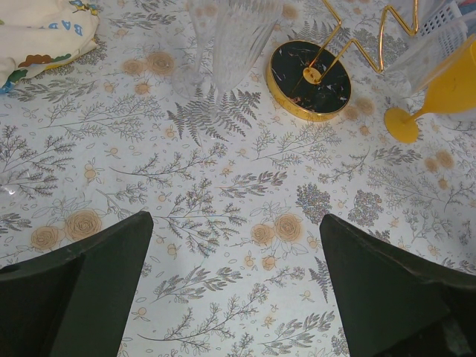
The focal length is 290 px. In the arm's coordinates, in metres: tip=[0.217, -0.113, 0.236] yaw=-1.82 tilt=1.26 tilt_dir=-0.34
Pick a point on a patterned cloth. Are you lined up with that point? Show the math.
Patterned cloth: at (235, 282)
Spot straight below the gripper: (187, 263)
Error right in the picture ~ 0.061 m
Error up in the picture ~ -0.023 m
Picture right, in the arm's axes = (cos(yaw), sin(yaw)) = (cos(-1.82), sin(-1.82)) = (-0.247, -0.969)
Picture up, in the arm's axes = (-sin(yaw), cos(yaw)) = (0.969, -0.247)
Move = error right * picture right + error up * picture up = 0.061 * (-0.247, -0.969) + (-0.023) * (0.969, -0.247) = (-0.037, -0.053) m
Goal = tip + move = (0.217, -0.113) + (-0.037, -0.053) = (0.180, -0.166) m
Length of the move = sqrt((-0.037)**2 + (-0.053)**2) = 0.065 m
Lined up (within 0.02 m)? 0.065 >= 0.02, so no
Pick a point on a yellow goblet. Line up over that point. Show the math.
Yellow goblet: at (451, 82)
Spot straight below the gripper: (187, 263)
Error right in the picture ~ 0.344 m
Error up in the picture ~ 0.244 m
Picture right, in the arm's axes = (cos(yaw), sin(yaw)) = (cos(-1.82), sin(-1.82)) = (-0.247, -0.969)
Picture up, in the arm's axes = (-sin(yaw), cos(yaw)) = (0.969, -0.247)
Move = error right * picture right + error up * picture up = 0.344 * (-0.247, -0.969) + 0.244 * (0.969, -0.247) = (0.151, -0.394) m
Goal = tip + move = (0.217, -0.113) + (0.151, -0.394) = (0.368, -0.507) m
Length of the move = sqrt(0.151**2 + (-0.394)**2) = 0.422 m
Already lined up (within 0.02 m)? 0.422 >= 0.02, so no
